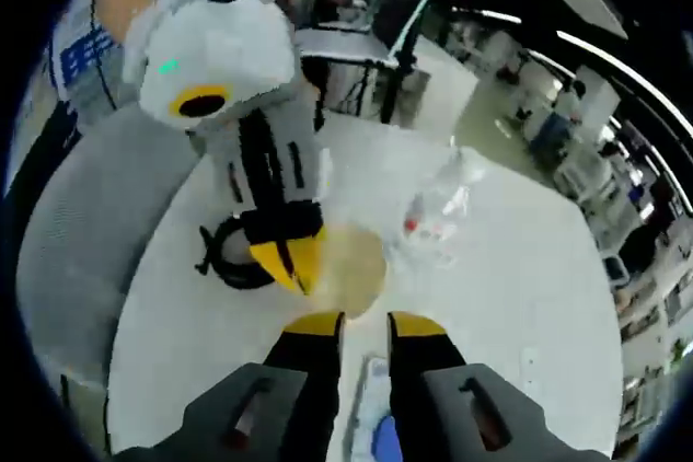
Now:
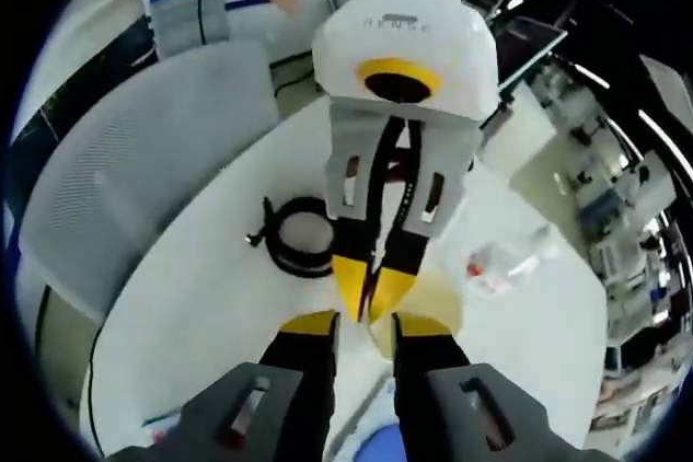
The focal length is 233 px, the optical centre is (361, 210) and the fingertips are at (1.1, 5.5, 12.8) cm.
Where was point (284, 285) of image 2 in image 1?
[243, 300]
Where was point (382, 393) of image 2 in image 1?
[371, 375]
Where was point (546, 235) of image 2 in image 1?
[464, 162]
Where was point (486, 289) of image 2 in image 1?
[430, 238]
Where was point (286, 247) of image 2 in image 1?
[232, 266]
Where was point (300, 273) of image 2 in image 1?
[250, 284]
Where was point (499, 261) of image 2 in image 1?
[433, 205]
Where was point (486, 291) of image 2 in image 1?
[431, 240]
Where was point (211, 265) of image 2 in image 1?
[175, 303]
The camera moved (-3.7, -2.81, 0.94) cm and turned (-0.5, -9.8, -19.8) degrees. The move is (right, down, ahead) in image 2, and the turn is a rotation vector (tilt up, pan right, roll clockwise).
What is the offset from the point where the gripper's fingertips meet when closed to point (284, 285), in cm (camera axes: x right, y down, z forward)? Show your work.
In image 1: (243, 300)
Lens distortion: significant, but it mostly cancels in the depth
Corrected for the turn = (243, 300) rotated by (0.5, 9.8, 19.8) degrees = (268, 256)
Parallax in y = 256 - 285 = -29 px
Pixels from centre = 256 - 210 = 46 px
Depth = (focal length * move down - pixels from centre * move ahead) / parallax = (233 * (-2.81) - 46 * 0.94) / (-29) = (-654.73 - 43.24) / (-29) = -697.97 / (-29) = 24.1 cm
Right of the camera: about -8.6 cm
Down from the camera: about 8.4 cm
From the fingertips = (right, down, depth) - fingertips = (-8.6, 8.4, 24.1) - (1.1, 5.5, 12.8) = (-9.7, 2.9, 11.3) cm
Between the fingers? no
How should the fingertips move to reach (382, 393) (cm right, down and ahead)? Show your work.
In image 1: (371, 375)
Lens distortion: too large to triangulate
Depth by eye: about 19.4 cm
Right of the camera: about 2.3 cm
Down from the camera: about 19.9 cm
From the fingertips = (right, down, depth) - fingertips = (2.3, 19.9, 19.4) - (1.1, 5.5, 12.8) = (1.2, 14.4, 6.6) cm
Between the fingers? no
